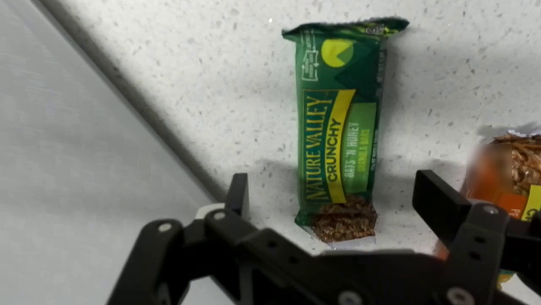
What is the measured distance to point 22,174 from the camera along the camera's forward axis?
195 mm

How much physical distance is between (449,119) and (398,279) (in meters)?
0.12

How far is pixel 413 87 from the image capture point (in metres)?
0.17

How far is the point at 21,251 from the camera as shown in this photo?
224 millimetres

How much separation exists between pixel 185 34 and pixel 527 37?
172mm

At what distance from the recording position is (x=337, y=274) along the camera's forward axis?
3.03 inches

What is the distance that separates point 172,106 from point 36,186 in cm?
10.9

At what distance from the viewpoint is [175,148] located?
0.615 ft

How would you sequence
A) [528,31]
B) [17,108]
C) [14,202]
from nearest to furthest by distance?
[528,31] < [17,108] < [14,202]

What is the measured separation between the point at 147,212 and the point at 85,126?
0.07 meters

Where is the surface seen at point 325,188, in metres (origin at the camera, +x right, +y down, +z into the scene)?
(0.029, 0.022, 0.173)

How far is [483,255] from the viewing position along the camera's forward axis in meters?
0.08

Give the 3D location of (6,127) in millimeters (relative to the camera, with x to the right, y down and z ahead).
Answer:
(-157, -12, 181)

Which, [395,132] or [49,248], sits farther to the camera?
[49,248]

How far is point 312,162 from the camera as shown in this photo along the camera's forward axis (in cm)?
16.6

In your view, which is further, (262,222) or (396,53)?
(262,222)

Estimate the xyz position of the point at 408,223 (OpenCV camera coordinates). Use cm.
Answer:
(9.1, 5.0, 20.8)

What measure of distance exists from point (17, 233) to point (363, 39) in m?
0.26

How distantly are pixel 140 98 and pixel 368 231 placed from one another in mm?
152

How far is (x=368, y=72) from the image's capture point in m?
0.14

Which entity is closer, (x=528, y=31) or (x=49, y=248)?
(x=528, y=31)

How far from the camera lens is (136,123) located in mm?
161

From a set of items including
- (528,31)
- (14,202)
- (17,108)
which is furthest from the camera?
(14,202)
